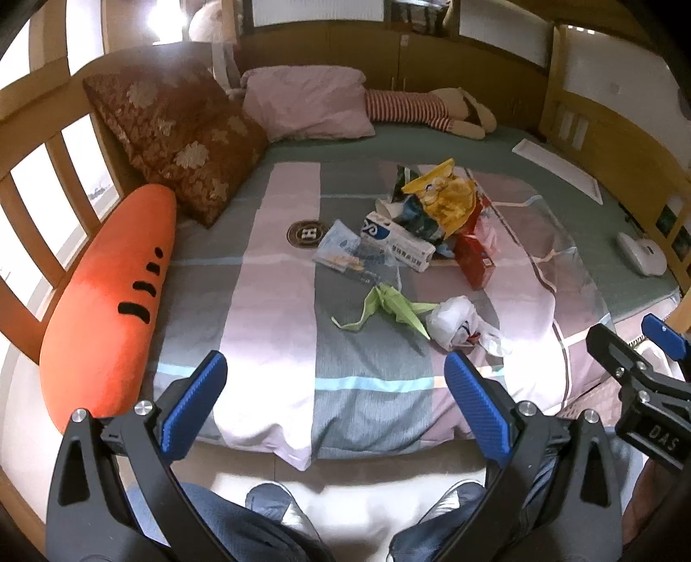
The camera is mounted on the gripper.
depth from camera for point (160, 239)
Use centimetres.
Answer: 36.6
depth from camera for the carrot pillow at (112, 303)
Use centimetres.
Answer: 25.2
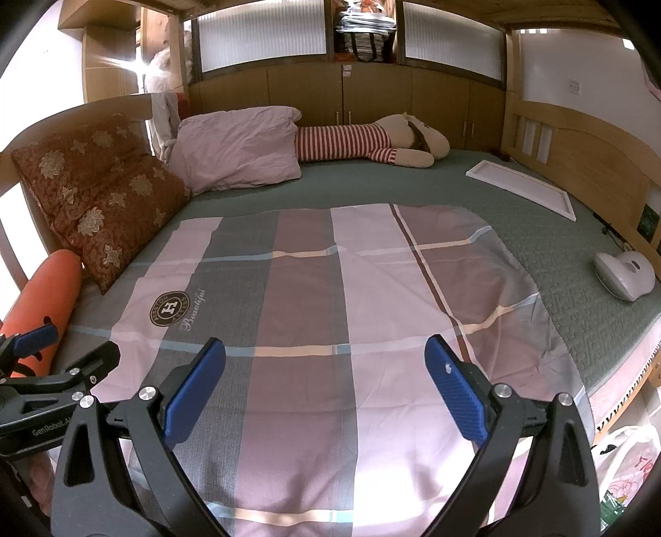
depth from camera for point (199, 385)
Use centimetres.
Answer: 7.4
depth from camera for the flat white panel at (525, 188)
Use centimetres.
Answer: 77.8
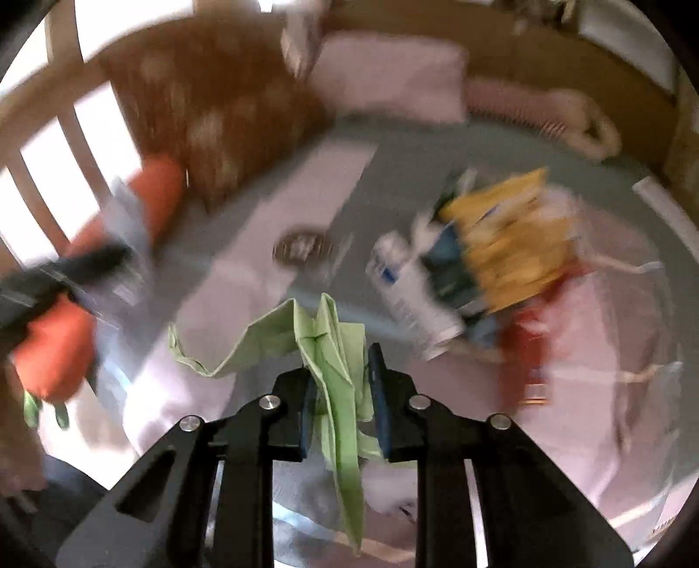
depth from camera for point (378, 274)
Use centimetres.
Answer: 31.2
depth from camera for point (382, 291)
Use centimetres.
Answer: 29.9
